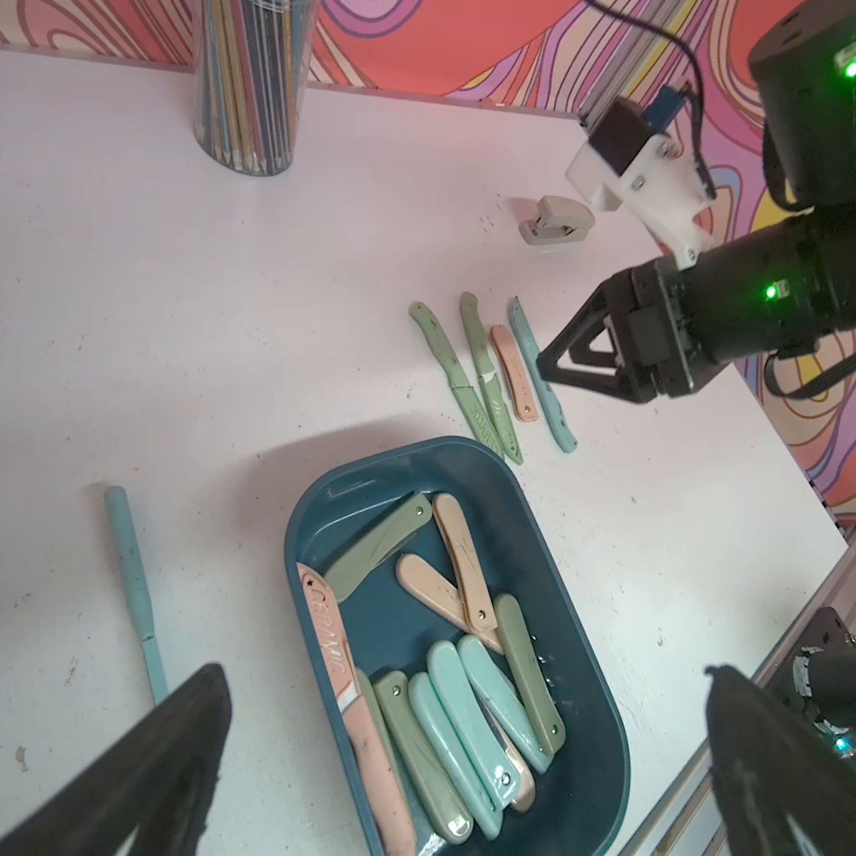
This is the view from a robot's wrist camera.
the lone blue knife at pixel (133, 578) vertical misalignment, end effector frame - down by 10.1 cm
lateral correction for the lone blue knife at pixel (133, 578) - left
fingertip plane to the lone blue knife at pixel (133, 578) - 13.4 cm
